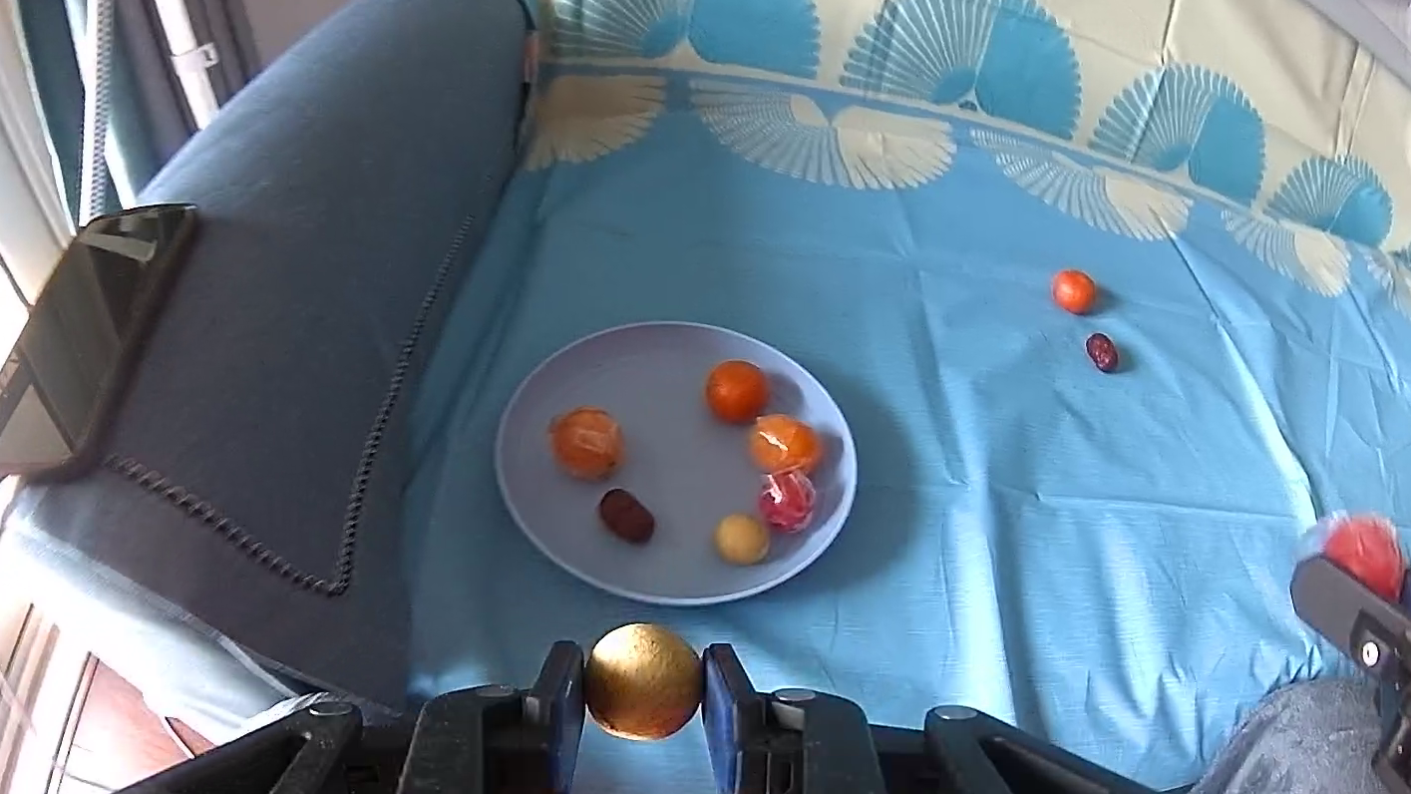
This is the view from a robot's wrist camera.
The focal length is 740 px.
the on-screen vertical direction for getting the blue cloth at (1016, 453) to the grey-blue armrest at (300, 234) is up
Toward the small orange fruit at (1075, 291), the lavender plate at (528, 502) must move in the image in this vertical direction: up.
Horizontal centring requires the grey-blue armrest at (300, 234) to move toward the right.
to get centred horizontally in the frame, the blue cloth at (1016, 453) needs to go left.
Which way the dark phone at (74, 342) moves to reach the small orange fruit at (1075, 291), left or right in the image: right.
